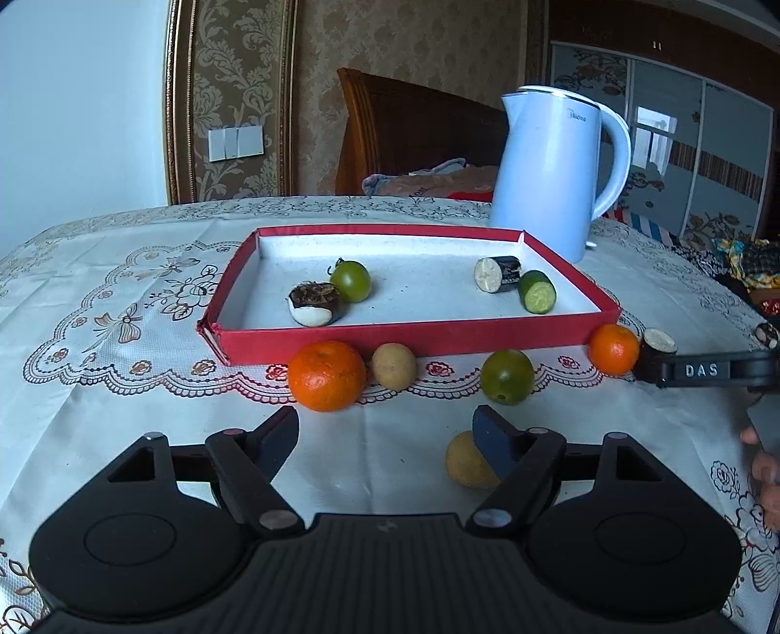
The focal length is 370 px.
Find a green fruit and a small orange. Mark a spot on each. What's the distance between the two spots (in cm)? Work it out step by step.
Green fruit: at (507, 370), depth ~ 20.5 cm
Small orange: at (326, 373), depth ~ 19.0 cm
Difference in the image plane ~ 10.2 cm
Depth difference = 20.5 - 19.0 = 1.5 cm
Total distance = sqrt(difference in the image plane**2 + depth difference**2) = sqrt(10.2**2 + 1.5**2) = 10.3 cm
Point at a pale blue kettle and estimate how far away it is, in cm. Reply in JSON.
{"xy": [545, 183], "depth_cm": 41.3}
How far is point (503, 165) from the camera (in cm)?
45.1
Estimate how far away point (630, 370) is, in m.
0.25
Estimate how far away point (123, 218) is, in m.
0.55
